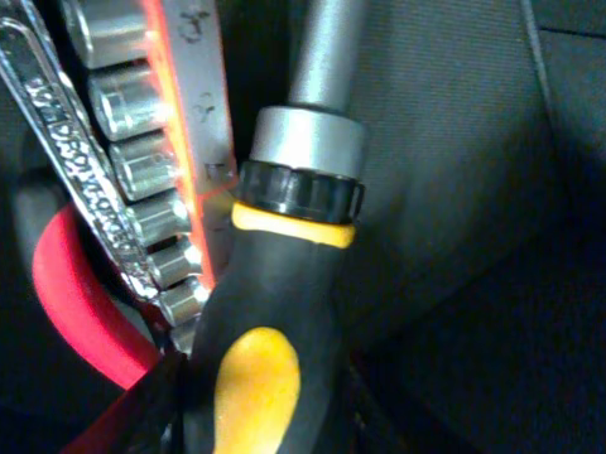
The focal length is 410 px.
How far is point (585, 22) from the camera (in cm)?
8.3
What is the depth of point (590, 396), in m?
0.11
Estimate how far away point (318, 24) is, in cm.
7.2
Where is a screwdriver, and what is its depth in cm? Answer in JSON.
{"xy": [264, 363], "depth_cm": 7.4}
